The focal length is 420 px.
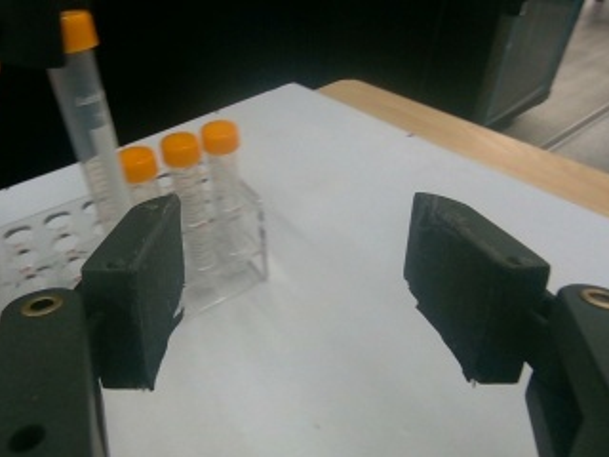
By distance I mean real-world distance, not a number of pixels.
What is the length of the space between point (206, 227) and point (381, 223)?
15.7cm

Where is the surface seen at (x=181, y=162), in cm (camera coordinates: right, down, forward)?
(-6.4, -3.4, 21.0)

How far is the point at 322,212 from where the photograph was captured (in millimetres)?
357

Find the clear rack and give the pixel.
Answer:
[42, 250]

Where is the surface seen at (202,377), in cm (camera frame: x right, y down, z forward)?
(-6.0, 8.9, 24.1)

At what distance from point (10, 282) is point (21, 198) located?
0.696ft

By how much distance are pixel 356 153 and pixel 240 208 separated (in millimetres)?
207

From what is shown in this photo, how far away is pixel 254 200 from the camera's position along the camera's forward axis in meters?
0.26

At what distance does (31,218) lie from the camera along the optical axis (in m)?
0.24

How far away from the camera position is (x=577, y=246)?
32.3 cm

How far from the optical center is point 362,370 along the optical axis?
0.25 meters

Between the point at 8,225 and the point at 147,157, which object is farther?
the point at 8,225

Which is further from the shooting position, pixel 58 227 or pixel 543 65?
pixel 543 65

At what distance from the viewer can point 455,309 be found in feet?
0.27

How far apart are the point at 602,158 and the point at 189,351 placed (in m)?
1.91

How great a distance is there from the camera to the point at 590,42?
2.66 meters

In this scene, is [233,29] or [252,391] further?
[233,29]

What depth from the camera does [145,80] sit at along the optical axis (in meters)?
0.93
